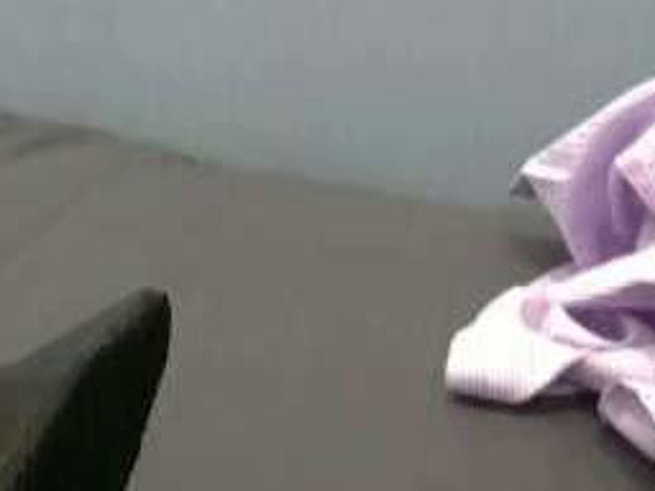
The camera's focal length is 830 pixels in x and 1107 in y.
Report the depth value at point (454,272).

23.2in

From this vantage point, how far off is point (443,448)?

16.7in

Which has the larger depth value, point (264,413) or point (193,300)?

point (193,300)

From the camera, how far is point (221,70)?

30.2in

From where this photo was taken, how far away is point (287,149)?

30.5in

